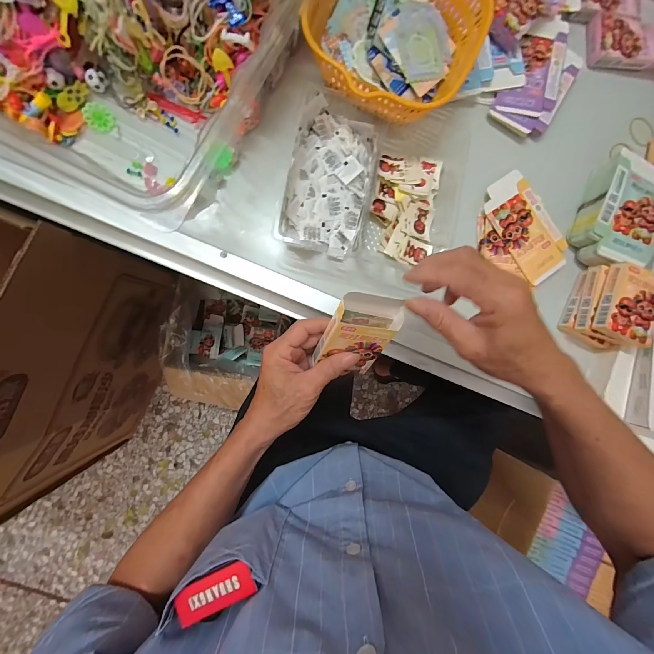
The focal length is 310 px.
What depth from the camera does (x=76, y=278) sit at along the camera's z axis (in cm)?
47.9

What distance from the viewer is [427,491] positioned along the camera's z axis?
1.093 feet

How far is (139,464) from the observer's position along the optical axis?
1.039 metres

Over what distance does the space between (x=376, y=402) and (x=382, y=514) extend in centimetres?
83.5

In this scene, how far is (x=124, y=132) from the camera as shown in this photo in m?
0.383

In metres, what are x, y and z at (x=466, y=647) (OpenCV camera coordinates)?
(0.082, 0.187, 0.186)

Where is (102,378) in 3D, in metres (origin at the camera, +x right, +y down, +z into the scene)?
(-0.476, 0.105, 0.671)

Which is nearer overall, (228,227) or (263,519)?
(263,519)

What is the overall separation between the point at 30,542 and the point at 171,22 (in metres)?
1.421

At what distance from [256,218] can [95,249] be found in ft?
0.911

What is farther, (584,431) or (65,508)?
(65,508)

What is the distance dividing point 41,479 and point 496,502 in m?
0.951

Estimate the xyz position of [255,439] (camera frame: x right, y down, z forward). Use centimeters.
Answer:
(-7.4, 11.5, 32.6)

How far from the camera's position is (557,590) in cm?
21.1

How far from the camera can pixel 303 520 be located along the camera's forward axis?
305 millimetres

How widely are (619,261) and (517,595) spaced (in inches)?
16.40

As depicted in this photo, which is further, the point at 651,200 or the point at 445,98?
the point at 651,200

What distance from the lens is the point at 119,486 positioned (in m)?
1.029

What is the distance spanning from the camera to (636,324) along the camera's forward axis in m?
0.377

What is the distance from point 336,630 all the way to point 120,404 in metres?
0.818

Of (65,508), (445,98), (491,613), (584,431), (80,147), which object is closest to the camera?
(491,613)

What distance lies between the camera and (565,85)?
0.422 meters

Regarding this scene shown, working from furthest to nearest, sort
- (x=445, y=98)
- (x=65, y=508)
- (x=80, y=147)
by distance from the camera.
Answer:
(x=65, y=508) → (x=80, y=147) → (x=445, y=98)
